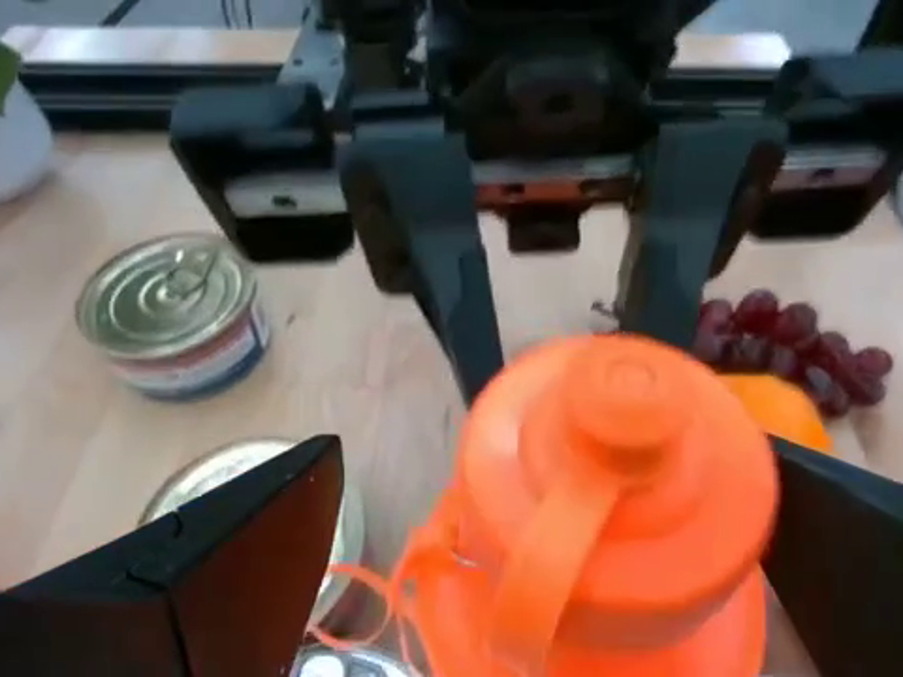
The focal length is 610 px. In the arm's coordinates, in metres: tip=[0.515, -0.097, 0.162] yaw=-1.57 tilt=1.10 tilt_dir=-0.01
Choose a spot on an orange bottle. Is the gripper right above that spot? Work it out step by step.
Orange bottle: at (578, 565)
Where the gripper would land: (533, 450)
Error right in the image ≈ 0.002 m
Error up in the image ≈ -0.031 m
Image right, in the arm's axes = (cos(yaw), sin(yaw)) = (cos(-1.57), sin(-1.57)) = (0.001, -1.000)
Image up, in the arm's axes = (-sin(yaw), cos(yaw)) = (1.000, 0.001)
Move = error right × image right + error up × image up = 0.002 × (0.001, -1.000) + (-0.031) × (1.000, 0.001) = (-0.031, -0.002) m
New position = tip + move = (0.515, -0.097) + (-0.031, -0.002) = (0.484, -0.099) m
Length of the move = √((-0.031)² + (-0.002)²) = 0.031 m
Lined up (within 0.02 m)? 0.031 ≥ 0.02, so no
